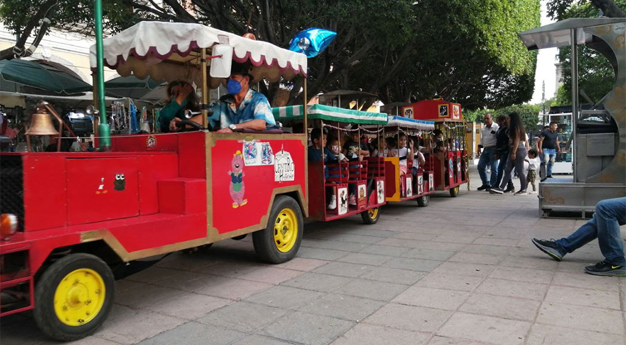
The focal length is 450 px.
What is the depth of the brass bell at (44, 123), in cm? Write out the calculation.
Edges: (25, 132), (58, 132)
Real size ≈ 28.6 cm
Apparent size = 58 - 25 = 33 px
Depth = focal length × real size / apparent size = 450 × 28.6 / 33 = 390.0 cm
